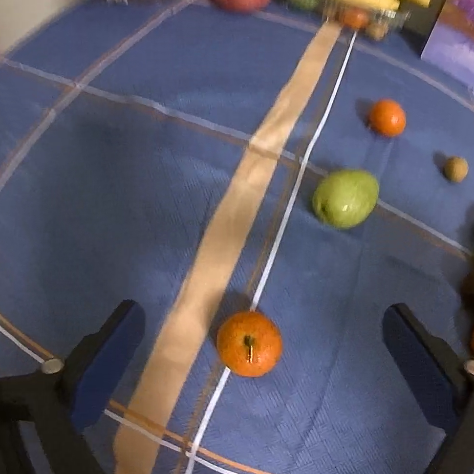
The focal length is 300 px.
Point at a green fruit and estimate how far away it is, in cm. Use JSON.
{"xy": [344, 200], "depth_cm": 18.3}
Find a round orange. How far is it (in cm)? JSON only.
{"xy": [249, 343], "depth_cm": 14.2}
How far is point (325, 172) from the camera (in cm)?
22.6
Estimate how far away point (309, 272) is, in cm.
19.0
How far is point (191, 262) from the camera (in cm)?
18.3
